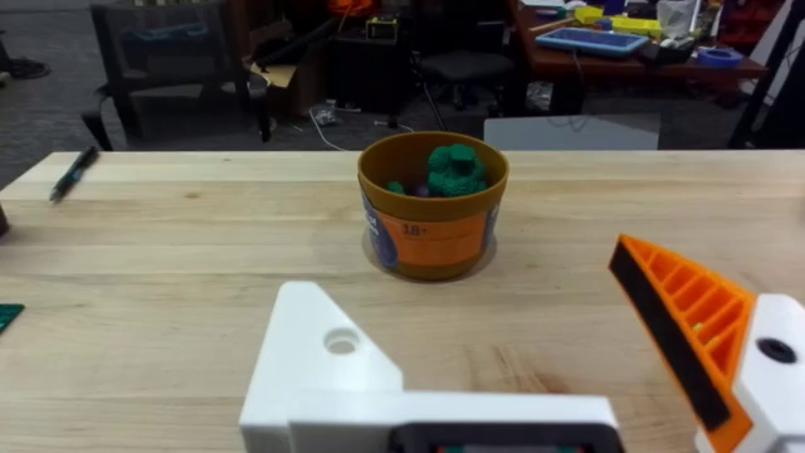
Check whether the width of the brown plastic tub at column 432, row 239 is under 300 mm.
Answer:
Yes
